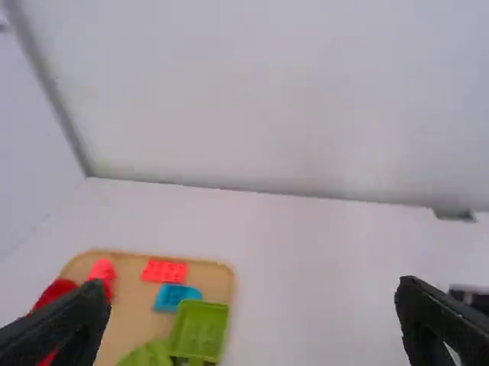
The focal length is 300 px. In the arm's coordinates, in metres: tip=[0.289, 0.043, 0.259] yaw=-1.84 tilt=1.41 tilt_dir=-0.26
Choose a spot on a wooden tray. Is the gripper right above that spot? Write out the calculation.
Wooden tray: at (126, 329)
Spot straight below the gripper: below the picture
Offset right in the picture ≈ -0.177 m
Offset up in the picture ≈ 0.151 m
Picture right, in the arm's axes = (cos(yaw), sin(yaw)) = (cos(-1.84), sin(-1.84)) = (-0.266, -0.964)
Picture up, in the arm's axes = (-sin(yaw), cos(yaw)) = (0.964, -0.266)
Move = offset right · picture right + offset up · picture up = -0.177 · (-0.266, -0.964) + 0.151 · (0.964, -0.266) = (0.193, 0.130) m
Goal = tip + move = (0.289, 0.043) + (0.193, 0.130) = (0.482, 0.173) m
Length of the move = √(0.193² + 0.130²) = 0.233 m
Lined up (within 0.02 m)? 0.233 ≥ 0.02, so no
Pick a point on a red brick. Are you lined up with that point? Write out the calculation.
Red brick: at (164, 270)
Spot straight below the gripper: below the picture
Offset right in the picture ≈ -0.143 m
Offset up in the picture ≈ 0.236 m
Picture right, in the arm's axes = (cos(yaw), sin(yaw)) = (cos(-1.84), sin(-1.84)) = (-0.266, -0.964)
Picture up, in the arm's axes = (-sin(yaw), cos(yaw)) = (0.964, -0.266)
Move = offset right · picture right + offset up · picture up = -0.143 · (-0.266, -0.964) + 0.236 · (0.964, -0.266) = (0.266, 0.075) m
Goal = tip + move = (0.289, 0.043) + (0.266, 0.075) = (0.555, 0.118) m
Length of the move = √(0.266² + 0.075²) = 0.276 m
Lined up (within 0.02 m)? 0.276 ≥ 0.02, so no
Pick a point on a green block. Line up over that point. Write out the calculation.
Green block: at (200, 330)
Spot straight below the gripper: below the picture
Offset right in the picture ≈ -0.074 m
Offset up in the picture ≈ 0.135 m
Picture right, in the arm's axes = (cos(yaw), sin(yaw)) = (cos(-1.84), sin(-1.84)) = (-0.266, -0.964)
Picture up, in the arm's axes = (-sin(yaw), cos(yaw)) = (0.964, -0.266)
Move = offset right · picture right + offset up · picture up = -0.074 · (-0.266, -0.964) + 0.135 · (0.964, -0.266) = (0.150, 0.035) m
Goal = tip + move = (0.289, 0.043) + (0.150, 0.035) = (0.439, 0.078) m
Length of the move = √(0.150² + 0.035²) = 0.154 m
Lined up before the move (within 0.02 m)? 0.154 ≥ 0.02, so no
